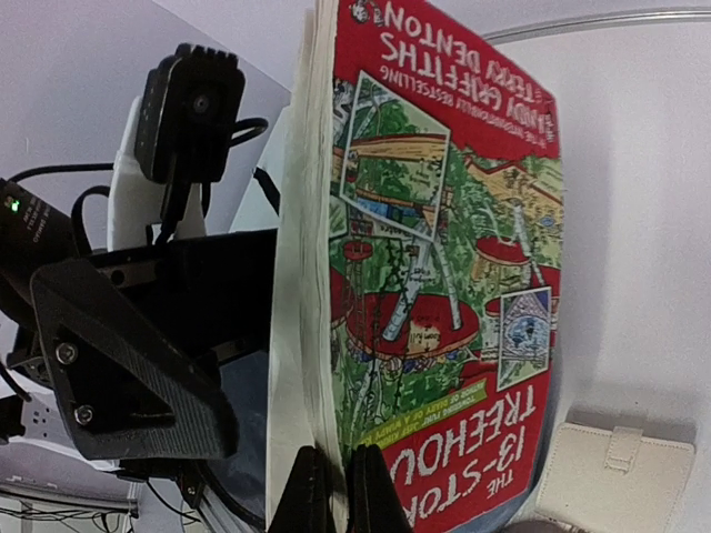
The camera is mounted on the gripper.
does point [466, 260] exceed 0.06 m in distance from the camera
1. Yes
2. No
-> 1.
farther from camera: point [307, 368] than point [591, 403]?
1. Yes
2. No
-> 2.
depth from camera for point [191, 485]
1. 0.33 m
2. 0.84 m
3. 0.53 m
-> 3.
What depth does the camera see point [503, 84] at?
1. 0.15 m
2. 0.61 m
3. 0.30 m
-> 1.
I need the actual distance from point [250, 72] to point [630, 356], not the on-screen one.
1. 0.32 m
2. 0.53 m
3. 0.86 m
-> 3.
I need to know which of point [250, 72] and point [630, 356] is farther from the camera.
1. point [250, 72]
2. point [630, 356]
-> 1.
